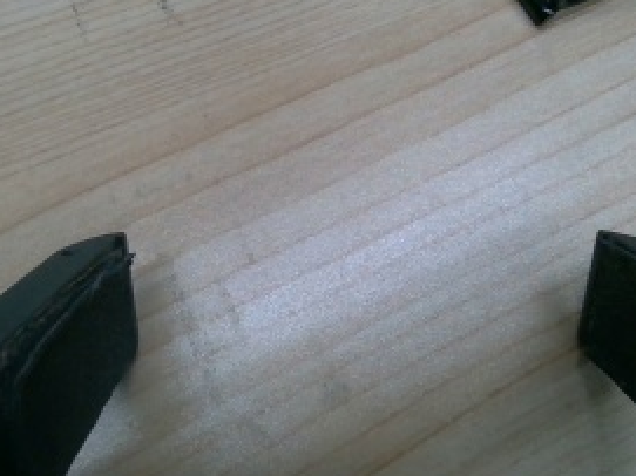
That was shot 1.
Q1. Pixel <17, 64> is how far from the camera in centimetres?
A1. That's 12.3 cm.

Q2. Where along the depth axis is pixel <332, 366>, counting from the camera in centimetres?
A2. Estimated at 10.4 cm.

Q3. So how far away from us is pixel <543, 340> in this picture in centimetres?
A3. Close to 10.6 cm.

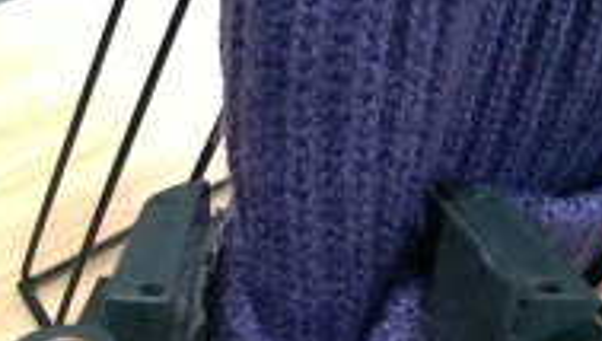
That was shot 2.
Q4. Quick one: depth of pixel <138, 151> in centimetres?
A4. Somewhere near 32.9 cm.

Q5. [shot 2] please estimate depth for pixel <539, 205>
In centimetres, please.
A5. 11.3 cm from the camera.

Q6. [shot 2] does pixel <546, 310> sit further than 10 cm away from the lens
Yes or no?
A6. No.

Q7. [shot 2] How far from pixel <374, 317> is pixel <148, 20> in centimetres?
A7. Approximately 32.9 cm.

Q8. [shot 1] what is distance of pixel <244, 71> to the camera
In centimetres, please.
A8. Estimated at 12.3 cm.

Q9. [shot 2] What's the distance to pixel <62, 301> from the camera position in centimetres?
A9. Close to 26.3 cm.

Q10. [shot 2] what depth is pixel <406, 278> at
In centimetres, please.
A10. About 10.2 cm from the camera.

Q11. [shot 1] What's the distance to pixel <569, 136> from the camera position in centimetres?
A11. Close to 11.9 cm.

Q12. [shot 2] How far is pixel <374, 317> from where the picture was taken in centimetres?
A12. The depth is 10.4 cm.

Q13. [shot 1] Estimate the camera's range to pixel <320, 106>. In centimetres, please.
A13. It's about 12.1 cm away.

